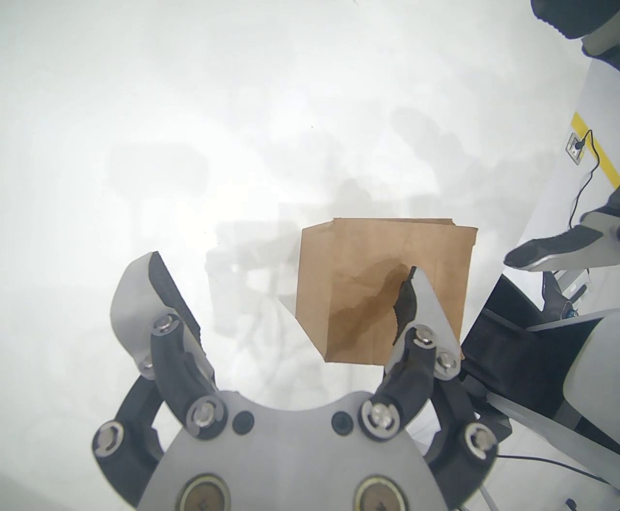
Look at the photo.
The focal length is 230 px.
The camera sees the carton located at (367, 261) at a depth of 12 cm.
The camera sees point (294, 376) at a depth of 21 cm.
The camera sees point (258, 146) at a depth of 19 cm.
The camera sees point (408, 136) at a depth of 22 cm.
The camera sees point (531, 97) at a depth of 25 cm.
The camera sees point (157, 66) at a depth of 17 cm.
